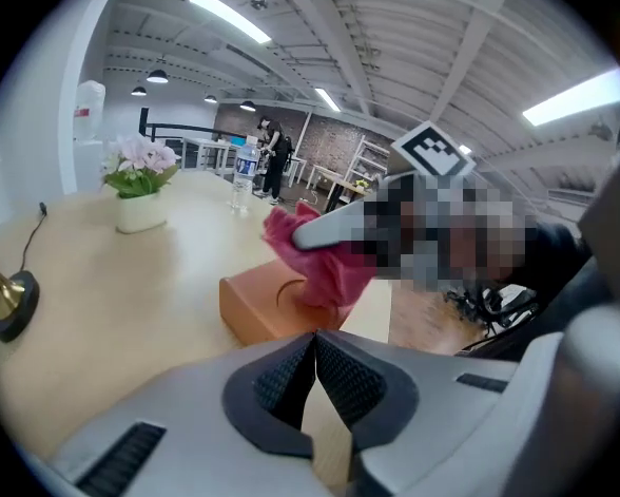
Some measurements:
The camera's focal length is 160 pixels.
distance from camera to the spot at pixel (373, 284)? 41.0 cm.
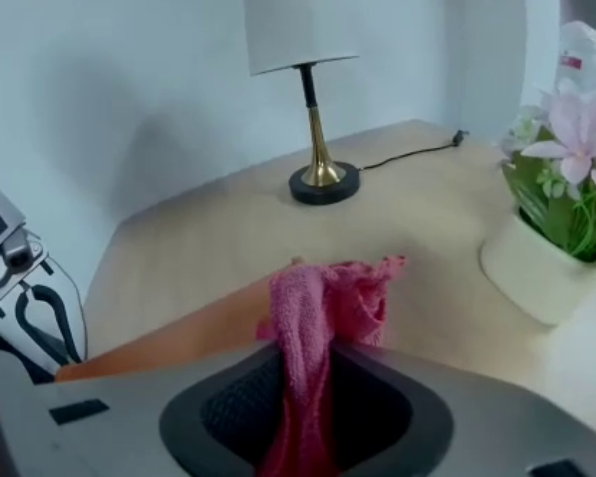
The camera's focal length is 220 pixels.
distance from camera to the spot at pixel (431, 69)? 56.1 cm.
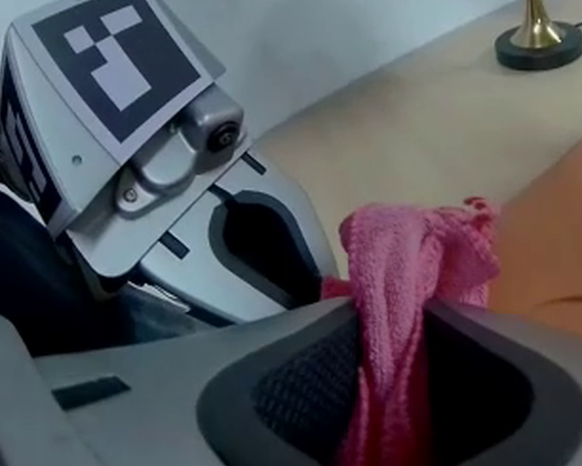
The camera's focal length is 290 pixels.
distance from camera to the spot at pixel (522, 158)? 19.1 cm.
